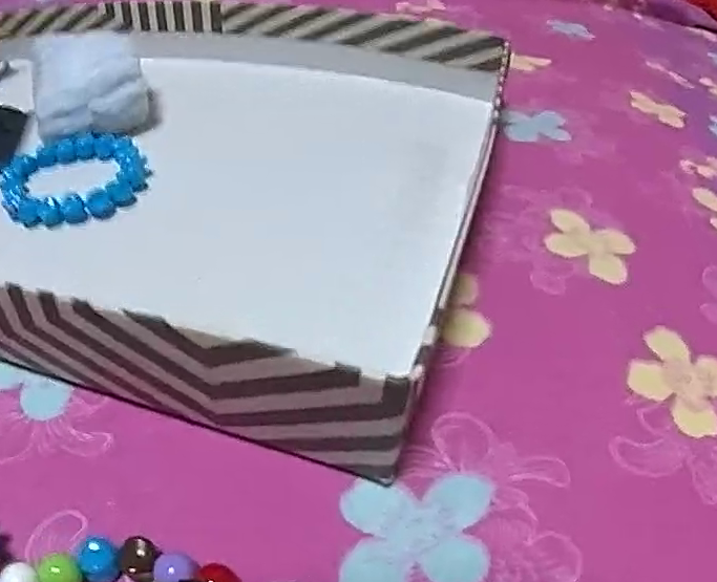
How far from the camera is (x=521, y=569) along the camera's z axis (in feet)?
0.435

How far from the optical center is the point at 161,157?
0.254 metres

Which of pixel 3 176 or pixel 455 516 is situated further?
pixel 3 176

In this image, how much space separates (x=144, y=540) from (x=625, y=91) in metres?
0.357

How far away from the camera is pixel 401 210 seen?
0.756 ft

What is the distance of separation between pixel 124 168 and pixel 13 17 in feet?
0.682

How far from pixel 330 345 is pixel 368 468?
0.147 ft

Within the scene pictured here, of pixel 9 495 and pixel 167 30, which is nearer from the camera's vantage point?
pixel 9 495

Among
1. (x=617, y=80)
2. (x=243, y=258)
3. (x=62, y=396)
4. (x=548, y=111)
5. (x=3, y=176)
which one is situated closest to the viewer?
(x=62, y=396)

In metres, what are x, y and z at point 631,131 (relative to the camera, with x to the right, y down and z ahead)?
(0.144, -0.088, 0.310)

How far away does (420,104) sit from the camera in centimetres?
29.7

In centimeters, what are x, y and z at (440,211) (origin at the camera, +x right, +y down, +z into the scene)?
(3.0, -2.9, 23.2)

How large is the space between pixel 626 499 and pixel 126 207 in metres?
0.191

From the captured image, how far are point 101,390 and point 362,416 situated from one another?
0.073m

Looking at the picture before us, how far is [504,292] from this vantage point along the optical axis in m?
0.204

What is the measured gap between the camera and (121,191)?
0.734ft

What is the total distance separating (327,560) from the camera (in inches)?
5.18

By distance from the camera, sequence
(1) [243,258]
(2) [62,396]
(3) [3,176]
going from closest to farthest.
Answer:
(2) [62,396], (1) [243,258], (3) [3,176]

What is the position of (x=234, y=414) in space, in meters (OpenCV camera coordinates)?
(-0.029, 0.029, 0.145)

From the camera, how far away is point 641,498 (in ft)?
0.489

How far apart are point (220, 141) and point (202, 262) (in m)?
0.081

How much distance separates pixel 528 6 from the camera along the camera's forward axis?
460 mm

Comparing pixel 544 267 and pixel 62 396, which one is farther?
pixel 544 267
